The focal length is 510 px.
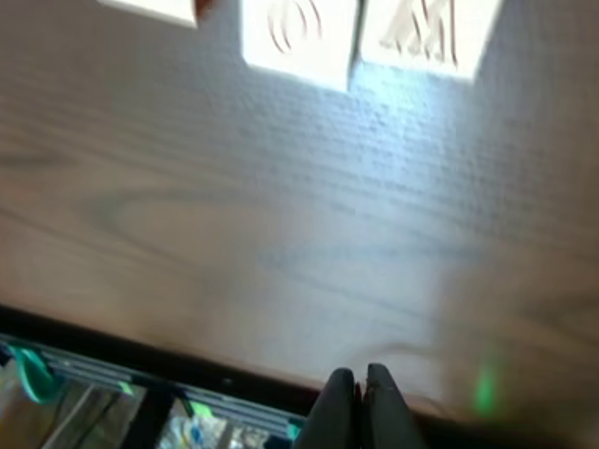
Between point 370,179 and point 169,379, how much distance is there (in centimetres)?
27.1

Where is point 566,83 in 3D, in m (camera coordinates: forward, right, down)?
(0.148, 0.082, -0.043)

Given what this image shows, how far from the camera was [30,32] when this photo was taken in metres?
0.20

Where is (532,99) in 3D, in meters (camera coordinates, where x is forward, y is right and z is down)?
(0.156, 0.074, -0.040)

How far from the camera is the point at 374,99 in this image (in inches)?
6.89

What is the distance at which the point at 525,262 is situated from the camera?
8.37 inches

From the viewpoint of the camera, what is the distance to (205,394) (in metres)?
0.40

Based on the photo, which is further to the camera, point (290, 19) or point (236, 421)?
point (236, 421)

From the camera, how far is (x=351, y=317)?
29.0 cm

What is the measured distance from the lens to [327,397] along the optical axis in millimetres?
79

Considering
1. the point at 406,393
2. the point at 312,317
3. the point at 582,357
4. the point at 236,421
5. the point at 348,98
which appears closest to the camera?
the point at 348,98

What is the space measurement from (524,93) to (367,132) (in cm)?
5.7

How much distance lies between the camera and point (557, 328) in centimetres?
24.0

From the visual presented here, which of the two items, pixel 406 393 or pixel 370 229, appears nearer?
pixel 370 229

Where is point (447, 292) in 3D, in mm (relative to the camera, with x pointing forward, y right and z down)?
(245, 73, 34)

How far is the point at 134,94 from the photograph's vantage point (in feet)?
0.69

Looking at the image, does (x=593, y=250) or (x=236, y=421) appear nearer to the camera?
(x=593, y=250)

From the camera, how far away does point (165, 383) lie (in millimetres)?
405

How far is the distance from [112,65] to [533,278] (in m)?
0.20

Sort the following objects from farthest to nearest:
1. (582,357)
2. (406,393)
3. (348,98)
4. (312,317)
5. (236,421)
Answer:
1. (236,421)
2. (406,393)
3. (312,317)
4. (582,357)
5. (348,98)

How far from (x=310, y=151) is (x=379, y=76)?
0.05 m

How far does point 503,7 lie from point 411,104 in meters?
0.04

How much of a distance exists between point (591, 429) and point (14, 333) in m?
0.44
